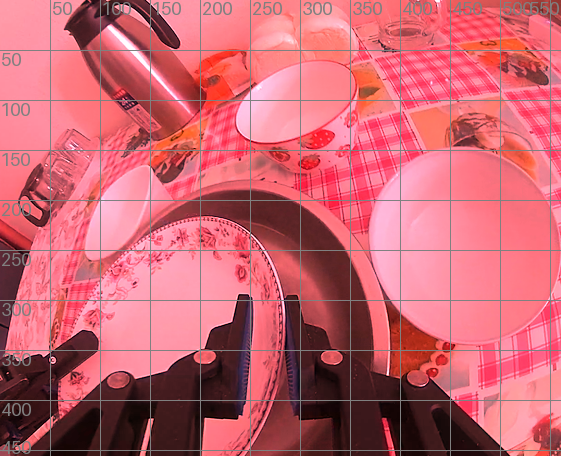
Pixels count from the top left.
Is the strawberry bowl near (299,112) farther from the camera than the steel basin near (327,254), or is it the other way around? The strawberry bowl
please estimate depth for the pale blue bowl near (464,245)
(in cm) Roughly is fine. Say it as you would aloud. Fifteen centimetres
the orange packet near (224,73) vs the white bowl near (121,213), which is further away The orange packet
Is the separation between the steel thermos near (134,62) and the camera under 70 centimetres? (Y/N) Y
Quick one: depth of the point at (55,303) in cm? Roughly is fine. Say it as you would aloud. Thirty-five centimetres
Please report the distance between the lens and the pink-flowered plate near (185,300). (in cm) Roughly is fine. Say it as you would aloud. Nineteen centimetres
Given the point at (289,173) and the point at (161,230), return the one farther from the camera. The point at (289,173)
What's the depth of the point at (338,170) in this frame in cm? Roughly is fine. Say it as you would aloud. Twenty-five centimetres
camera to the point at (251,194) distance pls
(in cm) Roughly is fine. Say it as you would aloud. Nineteen centimetres
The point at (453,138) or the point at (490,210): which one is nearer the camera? The point at (490,210)
